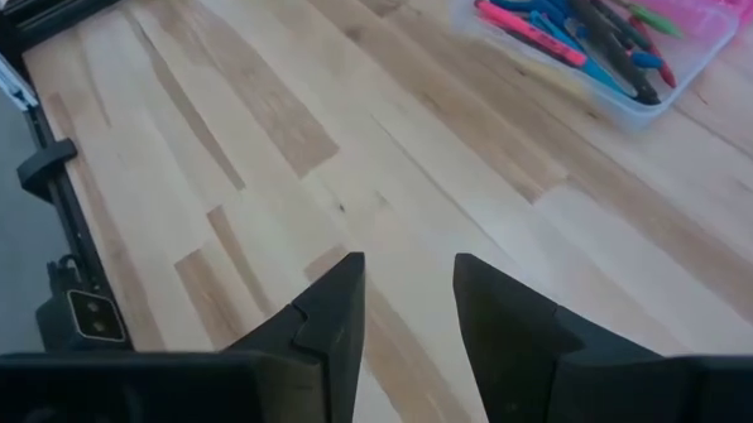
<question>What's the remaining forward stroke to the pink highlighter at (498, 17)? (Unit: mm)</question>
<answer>347</answer>
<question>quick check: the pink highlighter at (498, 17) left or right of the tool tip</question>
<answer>right</answer>
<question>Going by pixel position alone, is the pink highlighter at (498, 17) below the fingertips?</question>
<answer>no</answer>
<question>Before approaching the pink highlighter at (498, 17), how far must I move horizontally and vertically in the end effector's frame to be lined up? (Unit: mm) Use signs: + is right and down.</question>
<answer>(114, -82)</answer>
